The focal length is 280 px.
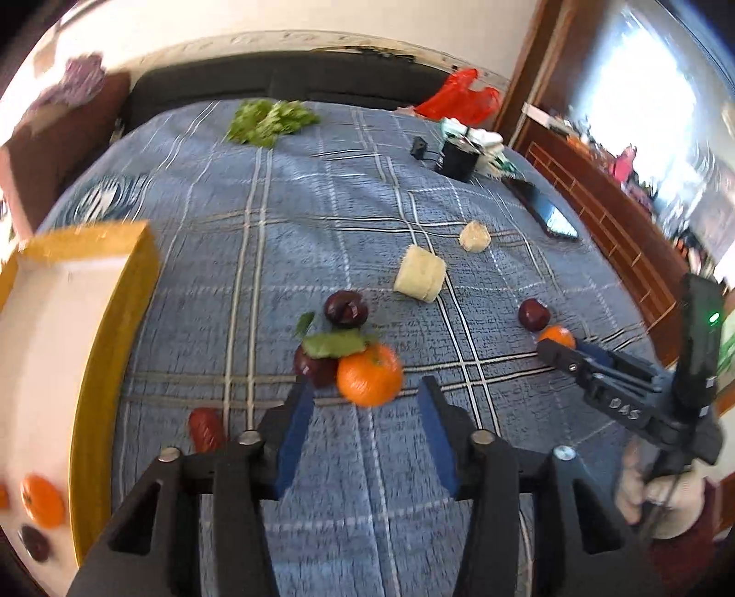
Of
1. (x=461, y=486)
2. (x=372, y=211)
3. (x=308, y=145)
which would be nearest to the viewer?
(x=461, y=486)

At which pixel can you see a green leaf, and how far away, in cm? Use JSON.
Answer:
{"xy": [335, 344], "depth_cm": 14.4}

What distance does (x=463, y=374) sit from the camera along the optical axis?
182 mm

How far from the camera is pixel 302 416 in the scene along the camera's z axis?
0.311 ft

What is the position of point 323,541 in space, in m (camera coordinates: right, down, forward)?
(-0.022, 0.118, 0.106)

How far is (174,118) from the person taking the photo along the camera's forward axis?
0.357 m

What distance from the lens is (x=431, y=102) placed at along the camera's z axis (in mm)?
920

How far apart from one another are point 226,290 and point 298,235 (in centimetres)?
7.5

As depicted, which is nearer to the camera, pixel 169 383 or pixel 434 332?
pixel 169 383

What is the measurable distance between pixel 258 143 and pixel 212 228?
0.186 m

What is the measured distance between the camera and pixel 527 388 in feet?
0.600

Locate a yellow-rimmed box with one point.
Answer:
(117,322)

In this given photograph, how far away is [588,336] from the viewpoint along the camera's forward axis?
217 millimetres

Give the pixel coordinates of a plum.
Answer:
(34, 543)

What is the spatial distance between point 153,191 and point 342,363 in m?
0.291

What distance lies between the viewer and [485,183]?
0.378 m

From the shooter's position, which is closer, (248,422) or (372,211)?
(248,422)

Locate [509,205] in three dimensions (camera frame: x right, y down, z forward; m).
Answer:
(0.201, -0.146, 0.342)

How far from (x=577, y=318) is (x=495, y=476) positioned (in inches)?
10.06

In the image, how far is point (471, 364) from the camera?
18.8 centimetres
